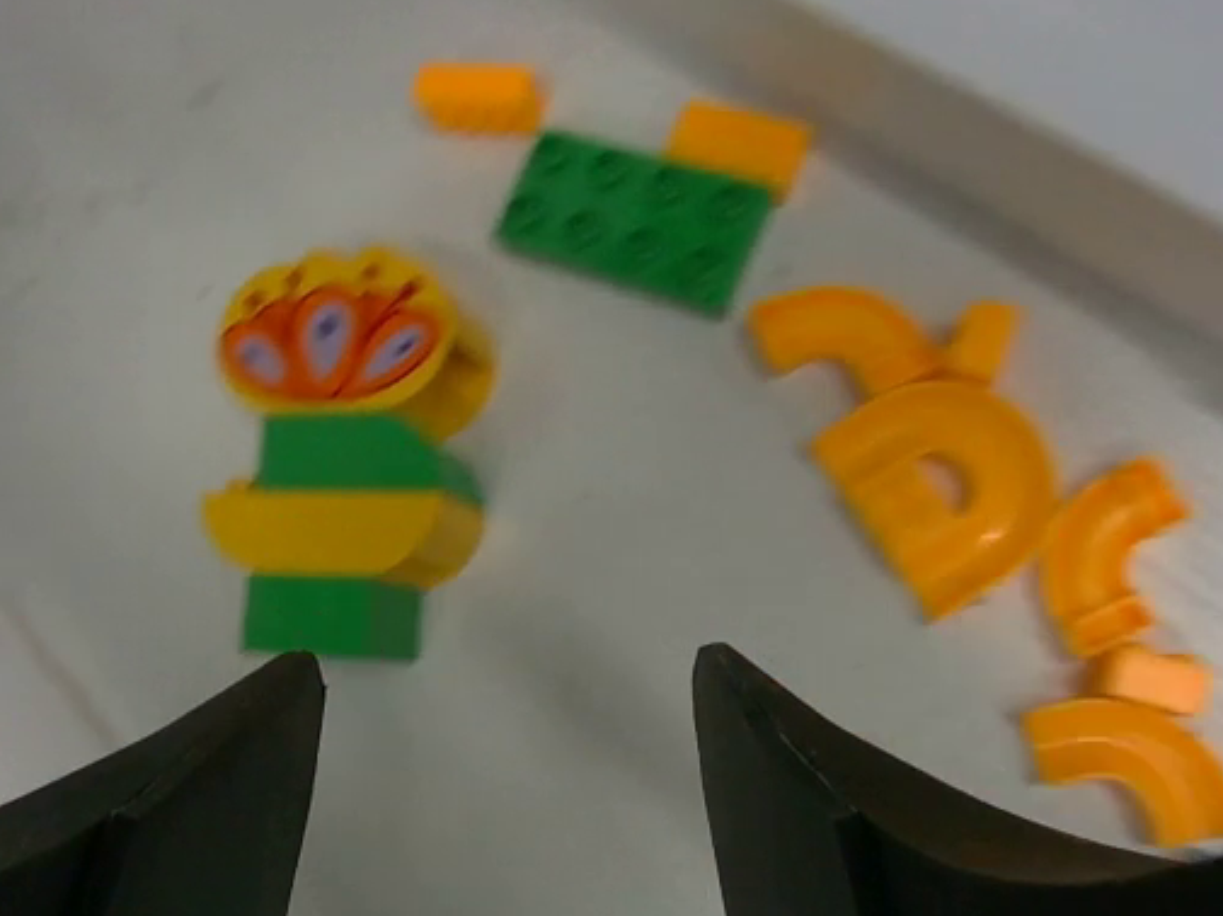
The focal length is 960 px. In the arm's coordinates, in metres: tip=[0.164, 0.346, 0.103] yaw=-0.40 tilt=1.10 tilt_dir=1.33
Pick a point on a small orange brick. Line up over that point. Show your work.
Small orange brick: at (478, 95)
Where the gripper would land: (622, 693)
Offset right in the picture ≈ -0.028 m
Offset up in the picture ≈ 0.151 m
Picture right, in the arm's axes = (cos(yaw), sin(yaw)) = (cos(-0.40), sin(-0.40)) = (0.921, -0.389)
Picture up, in the arm's axes = (-sin(yaw), cos(yaw)) = (0.389, 0.921)
Move = offset right * picture right + offset up * picture up = -0.028 * (0.921, -0.389) + 0.151 * (0.389, 0.921) = (0.033, 0.150) m
Target = tip + move = (0.164, 0.346) + (0.033, 0.150) = (0.197, 0.496) m
Distance to move = sqrt(0.033^2 + 0.150^2) = 0.154 m
Already lined up (within 0.02 m)? 0.154 >= 0.02, so no
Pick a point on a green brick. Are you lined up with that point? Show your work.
Green brick: at (633, 219)
Where the gripper would land: (622, 693)
Offset right in the picture ≈ 0.010 m
Offset up in the picture ≈ 0.113 m
Picture right, in the arm's axes = (cos(yaw), sin(yaw)) = (cos(-0.40), sin(-0.40)) = (0.921, -0.389)
Picture up, in the arm's axes = (-sin(yaw), cos(yaw)) = (0.389, 0.921)
Move = offset right * picture right + offset up * picture up = 0.010 * (0.921, -0.389) + 0.113 * (0.389, 0.921) = (0.053, 0.100) m
Target = tip + move = (0.164, 0.346) + (0.053, 0.100) = (0.217, 0.446) m
Distance to move = sqrt(0.053^2 + 0.100^2) = 0.113 m
Lined up (within 0.02 m)? 0.113 >= 0.02, so no
